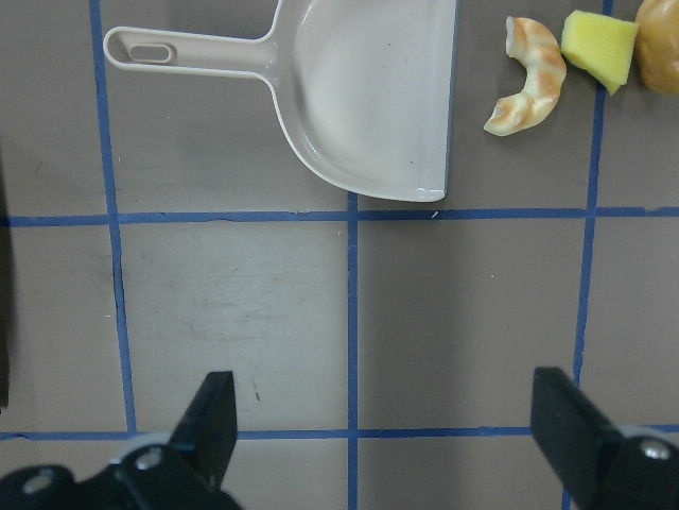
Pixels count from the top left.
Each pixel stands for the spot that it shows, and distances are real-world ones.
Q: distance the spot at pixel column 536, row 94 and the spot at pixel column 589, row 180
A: around 10.6 centimeters
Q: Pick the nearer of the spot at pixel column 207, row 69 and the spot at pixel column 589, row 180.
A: the spot at pixel column 207, row 69
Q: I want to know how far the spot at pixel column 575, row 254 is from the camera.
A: around 50.4 centimeters
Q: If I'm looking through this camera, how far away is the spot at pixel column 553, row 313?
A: around 51.5 centimeters
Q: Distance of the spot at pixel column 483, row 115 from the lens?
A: around 48.1 centimeters
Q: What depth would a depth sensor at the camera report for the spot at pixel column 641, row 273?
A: around 50.8 centimeters
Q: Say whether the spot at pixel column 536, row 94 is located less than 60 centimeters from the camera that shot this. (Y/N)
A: Y
